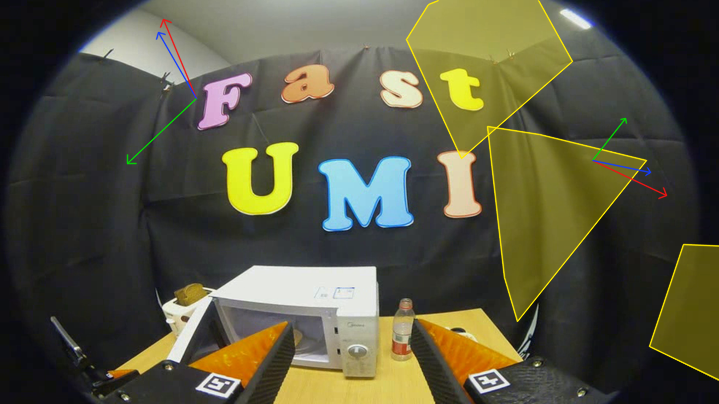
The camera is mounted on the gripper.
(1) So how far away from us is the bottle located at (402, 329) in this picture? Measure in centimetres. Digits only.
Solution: 47.8
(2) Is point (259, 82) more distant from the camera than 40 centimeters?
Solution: yes
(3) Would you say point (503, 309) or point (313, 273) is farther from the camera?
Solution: point (503, 309)
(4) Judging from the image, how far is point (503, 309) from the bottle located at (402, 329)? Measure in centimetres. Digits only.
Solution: 63.2
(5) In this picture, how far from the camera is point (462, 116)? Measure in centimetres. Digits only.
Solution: 88.2
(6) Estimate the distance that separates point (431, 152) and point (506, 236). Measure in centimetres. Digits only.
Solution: 49.2
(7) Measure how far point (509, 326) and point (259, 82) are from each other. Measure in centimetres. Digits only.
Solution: 171.7
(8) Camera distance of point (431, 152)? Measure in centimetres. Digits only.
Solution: 87.6
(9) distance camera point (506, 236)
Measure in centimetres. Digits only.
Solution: 82.1
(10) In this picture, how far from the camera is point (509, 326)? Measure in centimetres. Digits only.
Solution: 76.8
